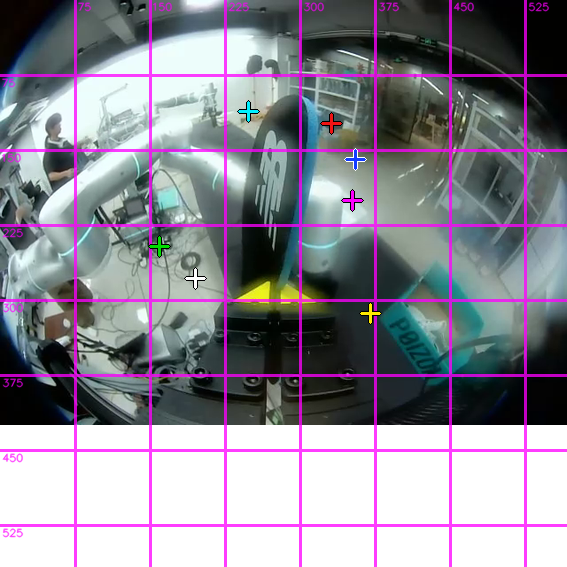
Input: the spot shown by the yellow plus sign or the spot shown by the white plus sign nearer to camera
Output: Out of the spot shown by the yellow plus sign and the spot shown by the white plus sign, closest to the camera is the spot shown by the yellow plus sign.
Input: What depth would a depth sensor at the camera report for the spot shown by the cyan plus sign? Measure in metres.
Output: The spot shown by the cyan plus sign lies at roughly 4.26m from the camera.
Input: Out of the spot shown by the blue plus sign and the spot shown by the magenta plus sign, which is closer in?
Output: Of the spot shown by the magenta plus sign and the spot shown by the blue plus sign, the one nearer the lens is the spot shown by the magenta plus sign.
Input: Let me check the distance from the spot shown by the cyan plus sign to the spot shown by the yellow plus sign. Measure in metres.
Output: The 3D distance between the spot shown by the cyan plus sign and the spot shown by the yellow plus sign comes to 4.91m.
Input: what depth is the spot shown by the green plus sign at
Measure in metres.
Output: In camera coordinates, the spot shown by the green plus sign has a depth of 1.64m.
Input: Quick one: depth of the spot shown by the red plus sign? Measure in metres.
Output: From the viewpoint of this photo, the spot shown by the red plus sign is 3.56m away.
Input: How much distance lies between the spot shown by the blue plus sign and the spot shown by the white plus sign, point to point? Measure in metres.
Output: In the real scene, the spot shown by the blue plus sign and the spot shown by the white plus sign are separated by 3.12m, point to point.
